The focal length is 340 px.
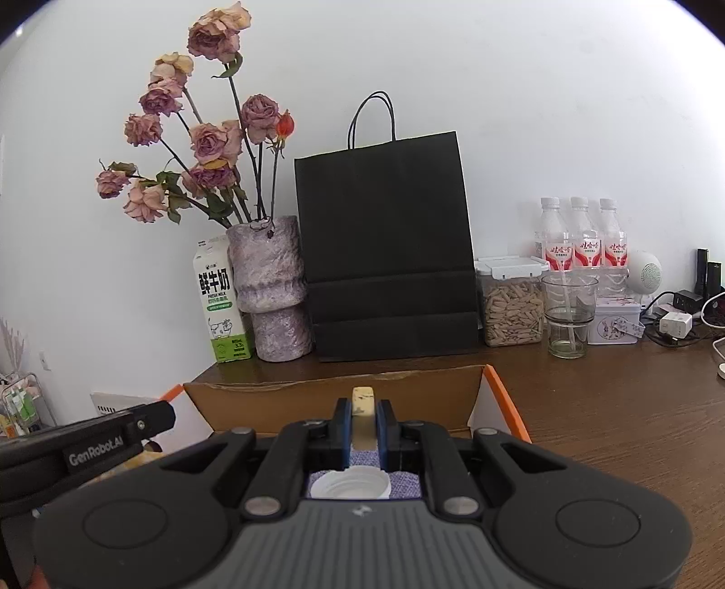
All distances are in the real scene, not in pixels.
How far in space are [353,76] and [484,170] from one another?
297 mm

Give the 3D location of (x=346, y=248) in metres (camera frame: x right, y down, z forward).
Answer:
(-0.026, -0.119, 0.497)

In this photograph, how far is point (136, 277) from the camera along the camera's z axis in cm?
71.9

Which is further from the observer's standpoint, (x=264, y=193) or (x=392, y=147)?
(x=264, y=193)

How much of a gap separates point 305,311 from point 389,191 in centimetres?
25.4

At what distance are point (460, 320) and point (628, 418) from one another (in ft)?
0.928

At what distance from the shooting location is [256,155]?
0.451 meters

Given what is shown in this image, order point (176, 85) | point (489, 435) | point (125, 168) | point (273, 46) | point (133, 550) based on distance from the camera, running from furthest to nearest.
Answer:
point (273, 46), point (125, 168), point (176, 85), point (489, 435), point (133, 550)

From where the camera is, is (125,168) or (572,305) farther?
(125,168)

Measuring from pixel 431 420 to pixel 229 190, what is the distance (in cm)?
43.8

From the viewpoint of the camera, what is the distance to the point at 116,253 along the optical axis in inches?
27.97

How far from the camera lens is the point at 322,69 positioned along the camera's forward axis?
497 mm

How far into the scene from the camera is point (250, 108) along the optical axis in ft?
1.245

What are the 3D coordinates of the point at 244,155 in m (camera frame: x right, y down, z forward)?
(-0.202, -0.290, 0.491)

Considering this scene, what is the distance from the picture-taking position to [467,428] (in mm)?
313

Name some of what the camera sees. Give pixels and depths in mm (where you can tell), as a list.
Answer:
- pale cork-like block [363, 408]: 123 mm
- white lid [350, 484]

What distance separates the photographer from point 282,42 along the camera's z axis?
0.485 m

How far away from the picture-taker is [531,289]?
0.460 metres
